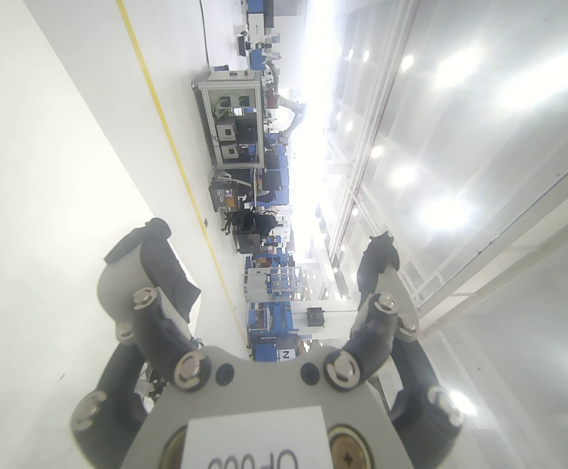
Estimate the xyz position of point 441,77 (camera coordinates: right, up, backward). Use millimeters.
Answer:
(4012, 3699, -4710)

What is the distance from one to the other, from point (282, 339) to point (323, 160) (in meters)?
6.96

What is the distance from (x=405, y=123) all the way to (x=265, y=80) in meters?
4.89

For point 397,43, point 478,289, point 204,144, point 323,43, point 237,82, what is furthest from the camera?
point 323,43

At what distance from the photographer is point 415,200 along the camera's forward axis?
583.4 cm

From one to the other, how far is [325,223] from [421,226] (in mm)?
3692

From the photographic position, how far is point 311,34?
664.5 cm

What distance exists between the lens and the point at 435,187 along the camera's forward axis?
5.21 meters

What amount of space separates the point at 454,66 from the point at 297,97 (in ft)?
14.86

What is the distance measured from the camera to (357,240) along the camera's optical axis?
8.28 m

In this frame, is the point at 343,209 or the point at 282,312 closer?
the point at 282,312

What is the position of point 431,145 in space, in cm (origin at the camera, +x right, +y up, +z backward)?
(413.4, 227.8, -515.4)

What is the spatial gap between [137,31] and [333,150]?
764.7 centimetres

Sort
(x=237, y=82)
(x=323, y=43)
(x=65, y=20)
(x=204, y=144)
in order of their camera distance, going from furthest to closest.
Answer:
(x=323, y=43) → (x=204, y=144) → (x=237, y=82) → (x=65, y=20)

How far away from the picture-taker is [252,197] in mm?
4156

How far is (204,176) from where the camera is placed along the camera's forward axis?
2.96 m

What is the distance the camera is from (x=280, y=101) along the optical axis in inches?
128.39

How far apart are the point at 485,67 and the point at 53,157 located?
6.58 metres

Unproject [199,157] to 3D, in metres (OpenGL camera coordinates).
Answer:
(-1.031, 1.061, -2.779)

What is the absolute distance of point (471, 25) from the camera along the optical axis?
401.8cm

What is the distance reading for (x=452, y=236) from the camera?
4.97m

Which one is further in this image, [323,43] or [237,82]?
[323,43]

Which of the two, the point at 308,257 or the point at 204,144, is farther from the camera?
the point at 308,257
